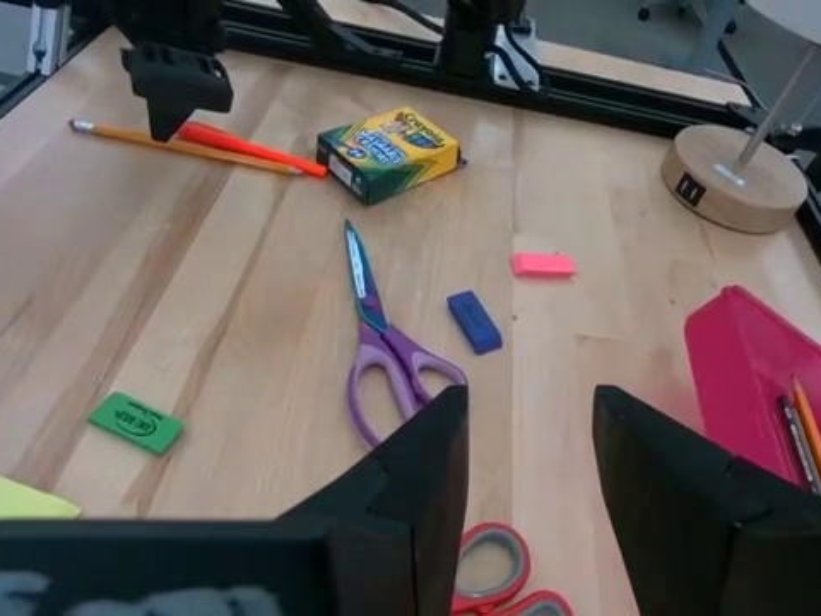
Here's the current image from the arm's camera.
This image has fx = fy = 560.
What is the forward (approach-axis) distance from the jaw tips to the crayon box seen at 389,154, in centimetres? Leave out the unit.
37.9
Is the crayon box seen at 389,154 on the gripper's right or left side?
left
